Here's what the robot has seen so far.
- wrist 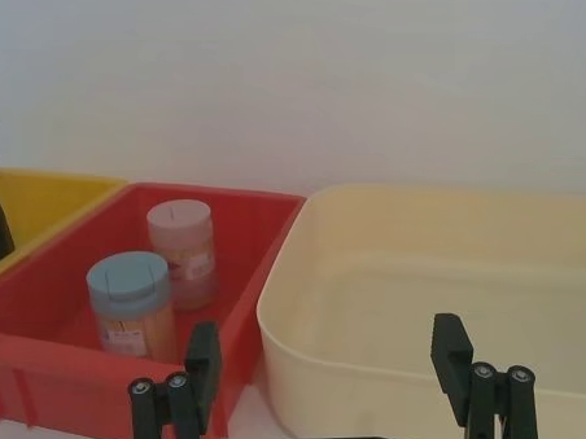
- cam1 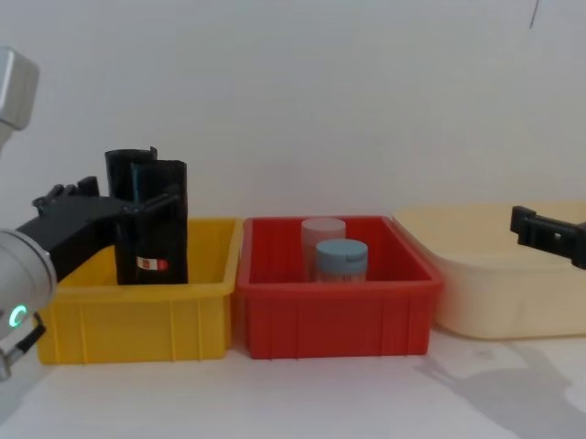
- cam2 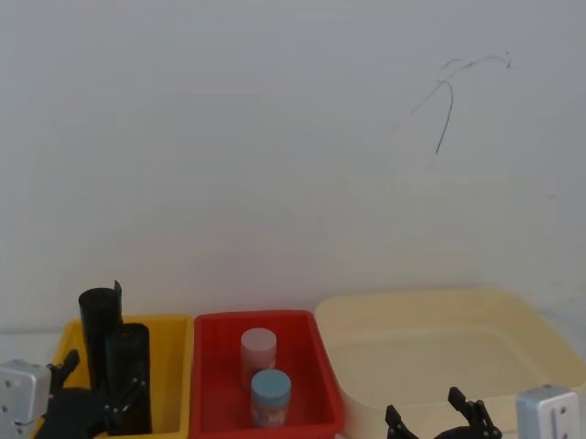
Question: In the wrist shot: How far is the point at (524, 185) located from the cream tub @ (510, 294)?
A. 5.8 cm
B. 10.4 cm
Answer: B

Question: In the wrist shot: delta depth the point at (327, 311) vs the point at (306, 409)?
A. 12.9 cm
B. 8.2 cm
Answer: A

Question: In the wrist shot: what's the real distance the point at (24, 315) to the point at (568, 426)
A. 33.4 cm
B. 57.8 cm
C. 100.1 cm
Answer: A

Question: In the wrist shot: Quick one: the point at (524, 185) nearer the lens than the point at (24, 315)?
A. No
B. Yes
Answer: A

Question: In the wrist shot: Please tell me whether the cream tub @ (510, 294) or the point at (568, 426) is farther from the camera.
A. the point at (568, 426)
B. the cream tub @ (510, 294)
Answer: B

